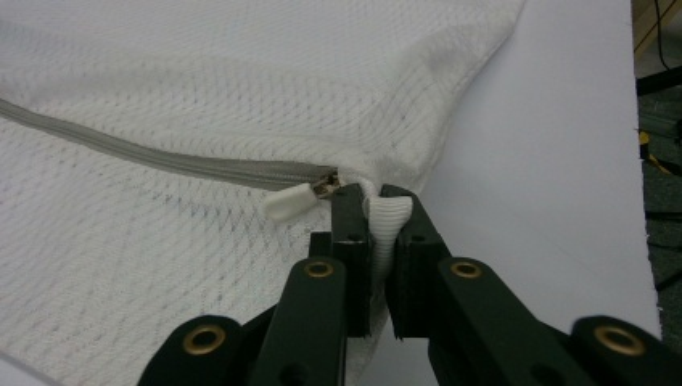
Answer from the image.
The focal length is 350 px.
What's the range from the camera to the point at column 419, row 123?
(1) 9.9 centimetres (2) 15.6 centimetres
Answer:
(2)
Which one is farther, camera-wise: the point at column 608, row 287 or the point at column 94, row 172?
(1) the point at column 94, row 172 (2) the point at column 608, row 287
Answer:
(1)
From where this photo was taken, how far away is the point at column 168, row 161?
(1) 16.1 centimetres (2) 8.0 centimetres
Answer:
(1)
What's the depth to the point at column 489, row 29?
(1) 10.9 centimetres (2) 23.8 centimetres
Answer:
(2)
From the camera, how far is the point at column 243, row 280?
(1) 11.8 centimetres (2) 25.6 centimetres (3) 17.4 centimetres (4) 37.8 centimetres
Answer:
(1)
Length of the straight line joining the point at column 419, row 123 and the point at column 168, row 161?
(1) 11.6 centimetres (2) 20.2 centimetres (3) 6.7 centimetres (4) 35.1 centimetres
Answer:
(1)
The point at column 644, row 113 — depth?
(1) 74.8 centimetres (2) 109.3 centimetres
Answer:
(2)
